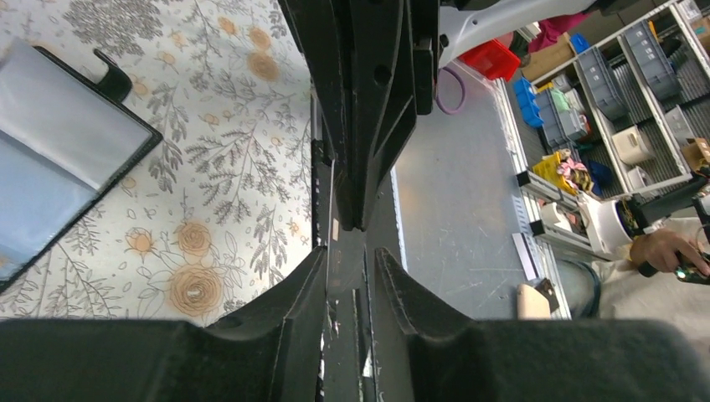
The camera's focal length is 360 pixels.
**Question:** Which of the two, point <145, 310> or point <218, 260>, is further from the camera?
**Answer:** Point <218, 260>

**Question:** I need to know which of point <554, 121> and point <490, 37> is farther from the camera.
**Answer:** Point <554, 121>

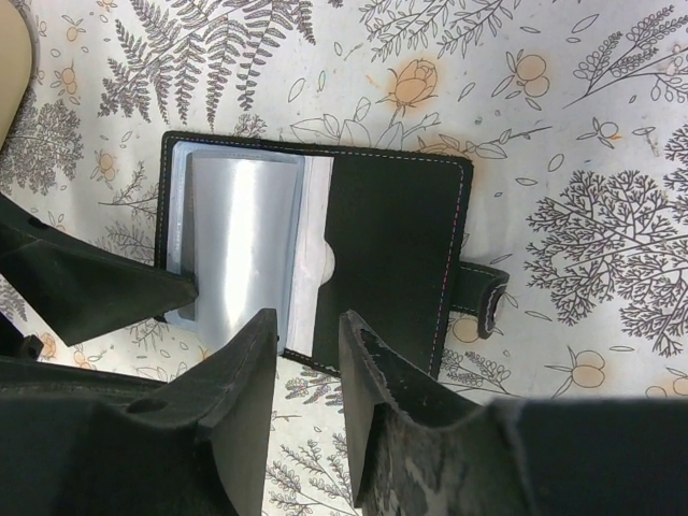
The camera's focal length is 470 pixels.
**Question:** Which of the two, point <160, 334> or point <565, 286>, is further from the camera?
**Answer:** Point <160, 334>

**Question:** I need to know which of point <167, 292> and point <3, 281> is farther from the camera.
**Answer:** Point <3, 281>

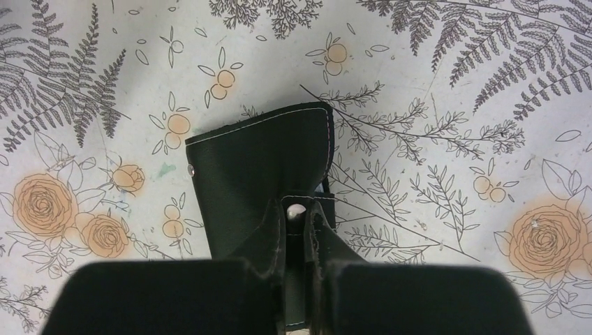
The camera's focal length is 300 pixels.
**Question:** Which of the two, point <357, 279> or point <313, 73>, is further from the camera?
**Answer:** Point <313, 73>

